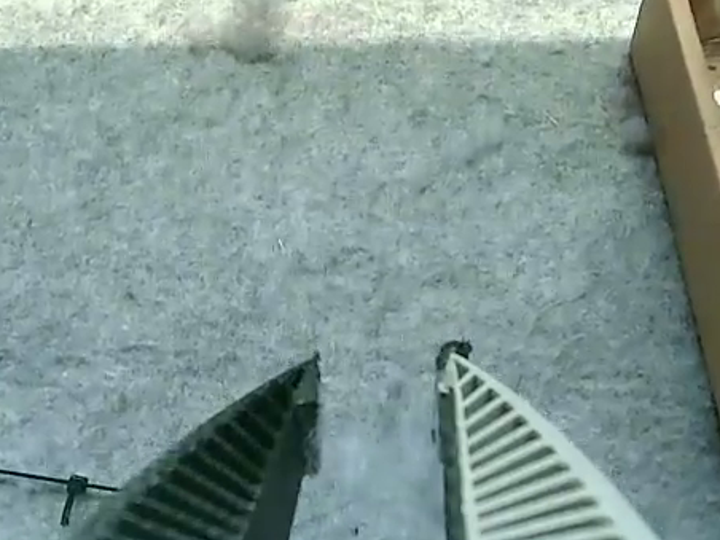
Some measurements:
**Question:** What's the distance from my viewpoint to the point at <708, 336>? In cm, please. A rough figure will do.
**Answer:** approximately 20 centimetres

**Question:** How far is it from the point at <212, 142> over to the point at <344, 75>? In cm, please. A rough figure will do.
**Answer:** approximately 5 centimetres

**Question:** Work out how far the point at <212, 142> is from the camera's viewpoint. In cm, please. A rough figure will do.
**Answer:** approximately 25 centimetres

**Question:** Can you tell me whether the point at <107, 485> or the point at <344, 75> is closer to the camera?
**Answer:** the point at <107, 485>

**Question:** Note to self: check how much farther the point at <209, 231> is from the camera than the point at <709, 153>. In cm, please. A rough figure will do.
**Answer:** approximately 5 centimetres

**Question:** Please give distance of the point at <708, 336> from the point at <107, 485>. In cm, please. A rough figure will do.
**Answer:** approximately 18 centimetres

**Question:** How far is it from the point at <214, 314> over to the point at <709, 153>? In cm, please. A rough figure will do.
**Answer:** approximately 15 centimetres

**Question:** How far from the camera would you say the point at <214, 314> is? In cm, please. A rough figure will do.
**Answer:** approximately 22 centimetres

